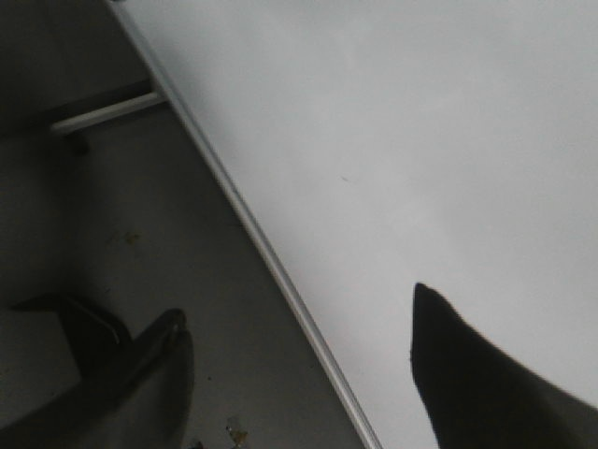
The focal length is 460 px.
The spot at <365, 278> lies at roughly 406 millimetres from the camera.
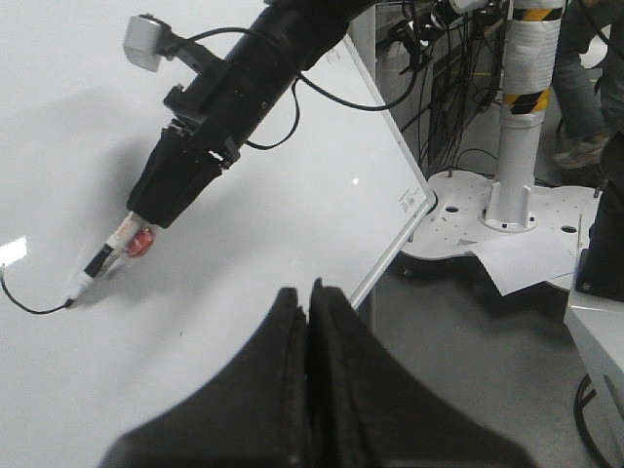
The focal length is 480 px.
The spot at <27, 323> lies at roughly 365 millimetres from the camera.
